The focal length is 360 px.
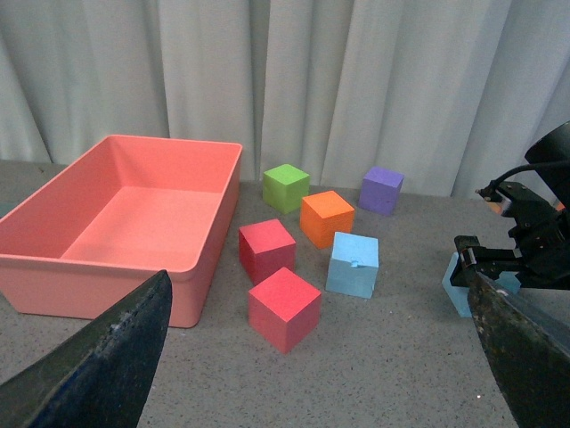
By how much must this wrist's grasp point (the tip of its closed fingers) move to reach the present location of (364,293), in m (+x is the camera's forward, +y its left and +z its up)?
(0.369, -0.096, -0.080)

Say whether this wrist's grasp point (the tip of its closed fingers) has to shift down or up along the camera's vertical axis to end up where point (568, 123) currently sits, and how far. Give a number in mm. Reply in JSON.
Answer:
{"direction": "up", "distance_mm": 100}

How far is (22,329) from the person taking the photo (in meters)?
0.40

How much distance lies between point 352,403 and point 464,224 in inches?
16.82

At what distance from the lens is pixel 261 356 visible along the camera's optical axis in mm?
392

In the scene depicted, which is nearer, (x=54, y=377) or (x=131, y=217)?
(x=54, y=377)

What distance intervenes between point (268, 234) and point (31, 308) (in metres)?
0.30

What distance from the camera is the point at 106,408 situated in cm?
7.0

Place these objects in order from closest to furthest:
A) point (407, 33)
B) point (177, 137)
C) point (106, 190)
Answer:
1. point (407, 33)
2. point (106, 190)
3. point (177, 137)

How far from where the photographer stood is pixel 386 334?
1.402ft

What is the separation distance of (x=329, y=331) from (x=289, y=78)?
0.42 metres

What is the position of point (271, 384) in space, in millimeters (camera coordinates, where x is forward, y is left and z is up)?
(365, 14, -171)

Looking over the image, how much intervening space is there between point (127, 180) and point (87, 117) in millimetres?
168

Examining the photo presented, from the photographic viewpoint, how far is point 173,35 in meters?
0.60

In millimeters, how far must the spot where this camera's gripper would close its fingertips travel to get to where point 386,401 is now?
318

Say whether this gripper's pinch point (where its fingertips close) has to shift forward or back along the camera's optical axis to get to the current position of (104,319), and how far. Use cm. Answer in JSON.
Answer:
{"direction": "back", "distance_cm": 2.6}

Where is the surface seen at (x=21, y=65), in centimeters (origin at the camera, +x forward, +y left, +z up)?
(66.0, 49.2, 28.8)

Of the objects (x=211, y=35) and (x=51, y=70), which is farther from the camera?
(x=51, y=70)

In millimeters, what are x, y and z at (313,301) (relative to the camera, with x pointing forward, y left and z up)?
(393, -31, -91)

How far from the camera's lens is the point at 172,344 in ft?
1.31

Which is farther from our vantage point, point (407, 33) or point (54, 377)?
point (407, 33)

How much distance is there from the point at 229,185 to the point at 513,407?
1.545 feet

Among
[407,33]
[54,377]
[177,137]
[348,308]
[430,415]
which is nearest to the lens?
[54,377]

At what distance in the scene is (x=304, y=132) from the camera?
2.238 feet

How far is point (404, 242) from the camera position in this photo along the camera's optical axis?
0.58m

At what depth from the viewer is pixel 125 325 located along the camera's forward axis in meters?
0.07

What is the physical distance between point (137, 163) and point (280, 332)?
44.0 cm
